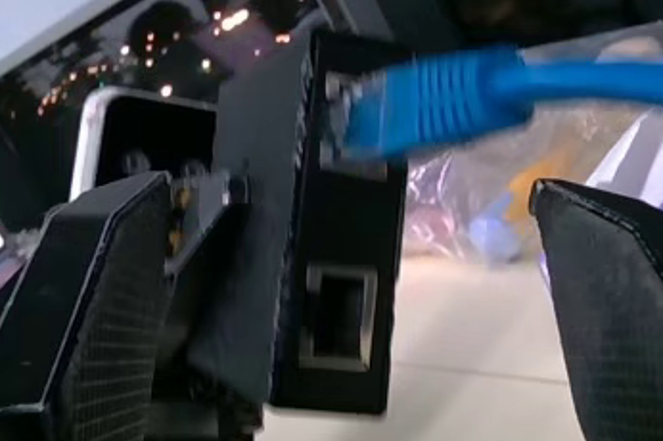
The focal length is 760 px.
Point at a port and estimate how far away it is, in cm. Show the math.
Location: (340, 311)
Opposite edges: (334, 369), (342, 266)
Apparent size = √((342 − 334)² + (369 − 266)²) = 103 px
Actual size ≈ 1.6 cm
Depth = focal length × actual size ÷ apparent size = 760 × 1.6 ÷ 103 = 11.8 cm
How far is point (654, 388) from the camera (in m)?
0.07
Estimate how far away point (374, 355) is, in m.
0.12
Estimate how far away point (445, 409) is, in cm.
39.7
